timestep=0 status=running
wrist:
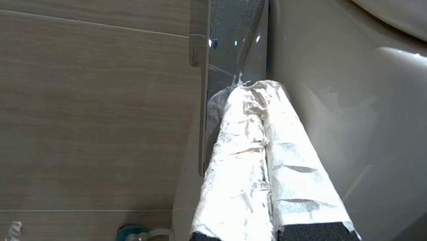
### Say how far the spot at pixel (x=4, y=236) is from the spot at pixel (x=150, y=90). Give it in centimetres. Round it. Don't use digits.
forty centimetres

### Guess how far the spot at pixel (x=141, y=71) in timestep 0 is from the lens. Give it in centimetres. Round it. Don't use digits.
thirty-nine centimetres

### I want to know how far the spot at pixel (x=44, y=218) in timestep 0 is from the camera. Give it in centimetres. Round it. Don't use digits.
fifty-seven centimetres

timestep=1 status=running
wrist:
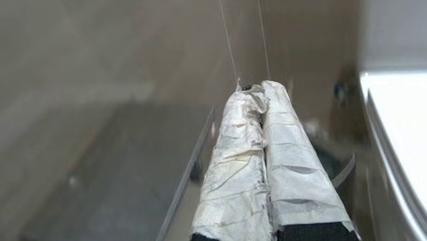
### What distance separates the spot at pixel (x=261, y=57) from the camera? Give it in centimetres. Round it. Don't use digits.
one hundred five centimetres

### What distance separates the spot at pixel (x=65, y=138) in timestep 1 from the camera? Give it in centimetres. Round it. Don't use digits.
twenty-nine centimetres

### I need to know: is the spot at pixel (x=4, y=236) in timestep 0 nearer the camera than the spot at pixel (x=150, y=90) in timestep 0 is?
no

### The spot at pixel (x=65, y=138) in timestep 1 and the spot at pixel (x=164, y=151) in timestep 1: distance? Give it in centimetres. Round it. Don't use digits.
eight centimetres

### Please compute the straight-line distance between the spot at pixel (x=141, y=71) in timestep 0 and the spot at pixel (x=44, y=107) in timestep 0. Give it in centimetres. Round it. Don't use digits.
twelve centimetres

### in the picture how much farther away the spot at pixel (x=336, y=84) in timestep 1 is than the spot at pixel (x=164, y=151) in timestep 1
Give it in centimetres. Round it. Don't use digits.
eighty-one centimetres

